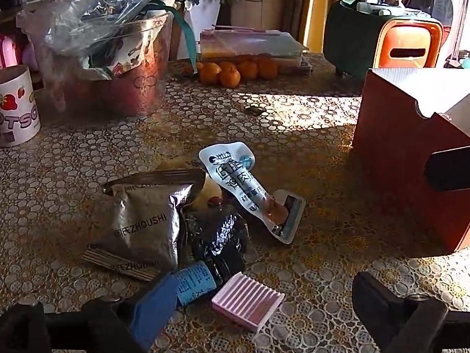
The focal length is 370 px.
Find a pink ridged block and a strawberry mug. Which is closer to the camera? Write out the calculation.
Pink ridged block: pixel (248, 301), depth ≈ 27.8 cm
Strawberry mug: pixel (13, 111), depth ≈ 40.6 cm
Compare the depths: 27.8 < 40.6
Closer: pink ridged block
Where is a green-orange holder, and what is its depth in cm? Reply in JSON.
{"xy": [389, 41], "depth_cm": 56.3}
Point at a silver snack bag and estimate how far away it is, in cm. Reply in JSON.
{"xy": [142, 226], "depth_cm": 29.3}
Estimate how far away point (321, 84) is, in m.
0.648
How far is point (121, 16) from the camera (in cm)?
43.6
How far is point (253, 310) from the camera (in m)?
0.270
